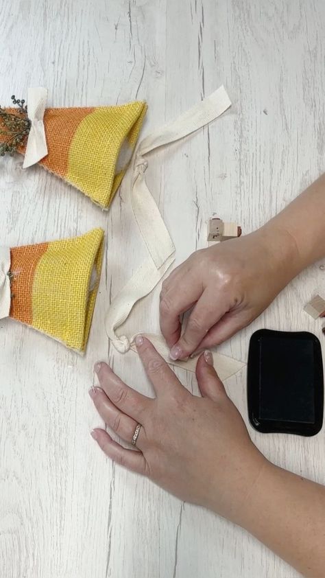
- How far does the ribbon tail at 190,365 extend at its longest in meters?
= 0.097
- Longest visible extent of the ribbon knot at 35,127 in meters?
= 0.069
